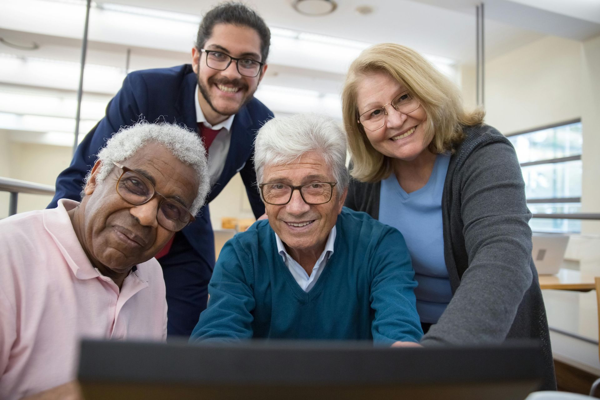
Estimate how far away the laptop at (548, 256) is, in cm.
291.2
